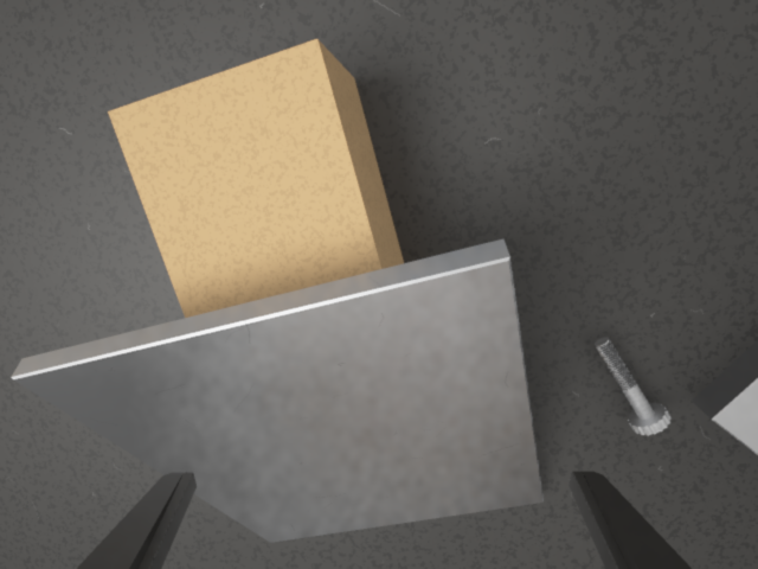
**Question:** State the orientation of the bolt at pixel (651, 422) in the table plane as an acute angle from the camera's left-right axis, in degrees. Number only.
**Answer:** 56

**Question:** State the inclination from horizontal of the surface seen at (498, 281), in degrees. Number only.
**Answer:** 33

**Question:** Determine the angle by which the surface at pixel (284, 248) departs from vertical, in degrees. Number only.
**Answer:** 90

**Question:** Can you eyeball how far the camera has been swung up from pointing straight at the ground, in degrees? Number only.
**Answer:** 15

